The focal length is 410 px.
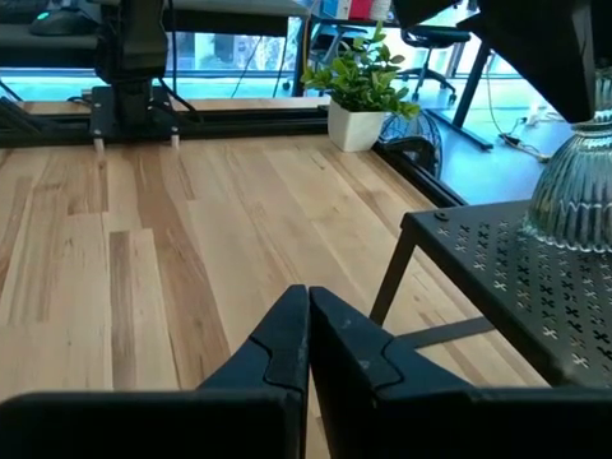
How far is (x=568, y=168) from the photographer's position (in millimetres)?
255

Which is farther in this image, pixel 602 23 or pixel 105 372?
pixel 105 372

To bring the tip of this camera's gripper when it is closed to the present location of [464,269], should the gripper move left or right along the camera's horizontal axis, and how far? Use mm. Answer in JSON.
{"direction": "right", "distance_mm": 84}

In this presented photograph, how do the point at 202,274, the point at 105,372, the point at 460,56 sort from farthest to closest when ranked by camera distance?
1. the point at 460,56
2. the point at 202,274
3. the point at 105,372

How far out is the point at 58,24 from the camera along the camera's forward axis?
770 millimetres

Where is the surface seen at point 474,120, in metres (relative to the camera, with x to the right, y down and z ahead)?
(1.419, -0.923, 3.633)

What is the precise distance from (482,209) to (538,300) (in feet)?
0.28

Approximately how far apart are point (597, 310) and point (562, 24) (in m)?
0.14

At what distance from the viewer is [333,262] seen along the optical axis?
1.444 feet

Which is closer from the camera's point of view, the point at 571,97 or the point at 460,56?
the point at 571,97

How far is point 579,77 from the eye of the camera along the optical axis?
203mm

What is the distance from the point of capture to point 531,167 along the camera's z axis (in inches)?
119.84

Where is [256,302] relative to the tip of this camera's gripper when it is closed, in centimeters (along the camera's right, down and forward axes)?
(-4.7, 4.8, 26.5)

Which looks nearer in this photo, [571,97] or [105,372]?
[571,97]

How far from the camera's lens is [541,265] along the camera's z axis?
0.25 meters

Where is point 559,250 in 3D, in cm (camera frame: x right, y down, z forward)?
(15.2, 1.3, 26.3)

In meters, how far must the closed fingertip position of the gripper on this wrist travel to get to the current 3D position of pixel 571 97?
0.18

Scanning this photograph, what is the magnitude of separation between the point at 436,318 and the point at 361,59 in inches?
16.07

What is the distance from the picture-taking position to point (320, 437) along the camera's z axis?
28.1cm

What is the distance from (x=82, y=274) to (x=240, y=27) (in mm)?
751

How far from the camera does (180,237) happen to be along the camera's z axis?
43.4 cm

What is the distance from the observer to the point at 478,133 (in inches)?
134.78

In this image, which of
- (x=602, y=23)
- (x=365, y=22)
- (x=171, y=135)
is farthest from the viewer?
(x=365, y=22)

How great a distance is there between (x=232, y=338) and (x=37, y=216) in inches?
10.65

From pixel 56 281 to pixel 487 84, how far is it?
170.54 inches

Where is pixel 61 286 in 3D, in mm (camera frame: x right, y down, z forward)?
(-219, 51, 353)

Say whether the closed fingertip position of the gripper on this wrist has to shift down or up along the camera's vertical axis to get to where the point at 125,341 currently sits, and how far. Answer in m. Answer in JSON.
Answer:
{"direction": "down", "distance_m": 0.070}
